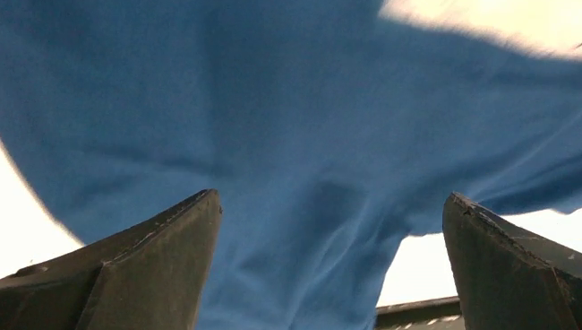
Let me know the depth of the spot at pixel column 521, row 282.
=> 8.4 cm
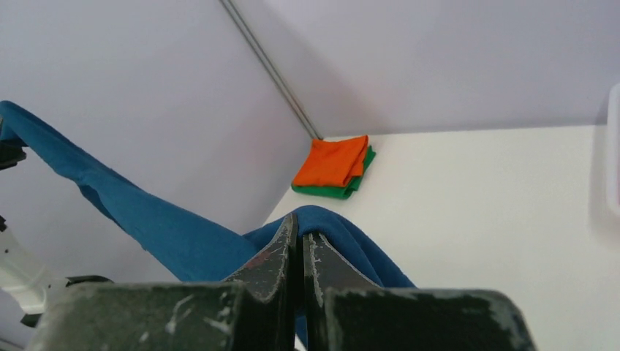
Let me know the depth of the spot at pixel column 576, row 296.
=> 50.0 cm
